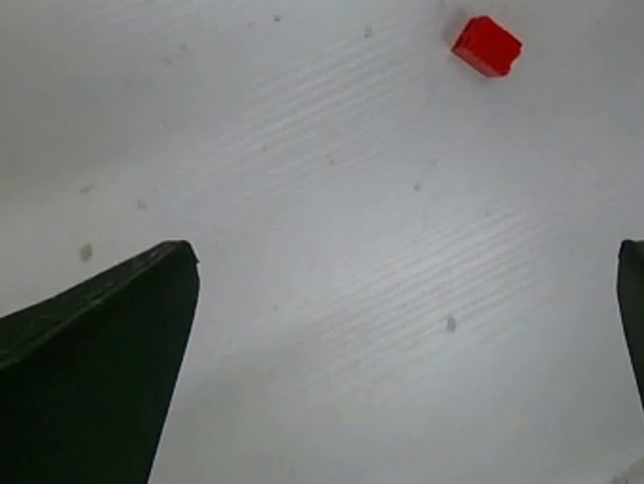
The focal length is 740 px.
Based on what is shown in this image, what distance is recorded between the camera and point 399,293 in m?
0.301

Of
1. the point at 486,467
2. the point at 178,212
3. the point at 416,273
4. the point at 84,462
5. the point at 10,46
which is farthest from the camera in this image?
the point at 486,467

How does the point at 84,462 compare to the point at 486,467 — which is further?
the point at 486,467

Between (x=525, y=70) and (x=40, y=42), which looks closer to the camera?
(x=40, y=42)

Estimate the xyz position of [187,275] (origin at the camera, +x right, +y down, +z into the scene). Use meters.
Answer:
(-0.027, 0.006, 0.158)

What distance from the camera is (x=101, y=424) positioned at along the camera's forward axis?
11.9 cm

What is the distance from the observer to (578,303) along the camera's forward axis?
0.321 meters

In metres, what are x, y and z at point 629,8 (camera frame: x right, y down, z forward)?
(0.133, -0.101, 0.299)

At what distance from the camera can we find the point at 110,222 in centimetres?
27.1

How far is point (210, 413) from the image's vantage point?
0.293 metres

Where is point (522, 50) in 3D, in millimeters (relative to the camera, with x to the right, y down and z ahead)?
(82, -79, 292)

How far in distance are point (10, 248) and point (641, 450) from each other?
28.6 cm

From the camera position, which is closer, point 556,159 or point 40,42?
point 40,42

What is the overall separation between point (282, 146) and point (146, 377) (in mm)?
156

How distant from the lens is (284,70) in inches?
10.77

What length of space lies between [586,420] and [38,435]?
0.940 ft

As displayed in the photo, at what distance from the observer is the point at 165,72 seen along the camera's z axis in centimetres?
26.5

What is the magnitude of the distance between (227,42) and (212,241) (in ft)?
0.237

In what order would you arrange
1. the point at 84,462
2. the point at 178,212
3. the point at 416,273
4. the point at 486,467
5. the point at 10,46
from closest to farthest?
the point at 84,462
the point at 10,46
the point at 178,212
the point at 416,273
the point at 486,467

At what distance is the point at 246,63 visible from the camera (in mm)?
270

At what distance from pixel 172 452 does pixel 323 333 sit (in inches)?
2.76

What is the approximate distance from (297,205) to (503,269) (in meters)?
0.093

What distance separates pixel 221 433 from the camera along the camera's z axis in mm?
296
